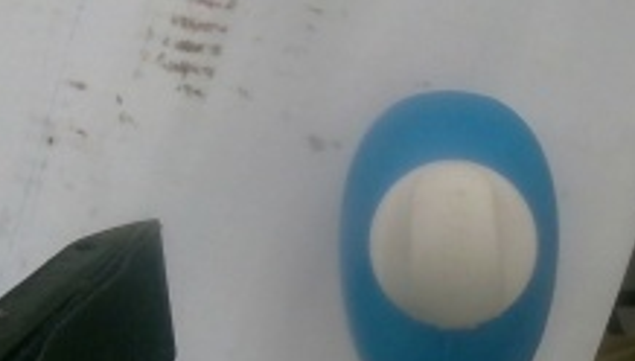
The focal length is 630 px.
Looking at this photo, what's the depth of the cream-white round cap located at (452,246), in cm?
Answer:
approximately 11.4 centimeters
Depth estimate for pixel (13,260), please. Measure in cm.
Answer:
approximately 34.2 centimeters
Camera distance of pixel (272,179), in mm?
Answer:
approximately 320 millimeters
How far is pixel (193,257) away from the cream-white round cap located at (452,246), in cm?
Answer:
approximately 23.0 centimeters
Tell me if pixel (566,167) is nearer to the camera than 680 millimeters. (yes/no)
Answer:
yes
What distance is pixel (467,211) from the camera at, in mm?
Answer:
approximately 113 millimeters
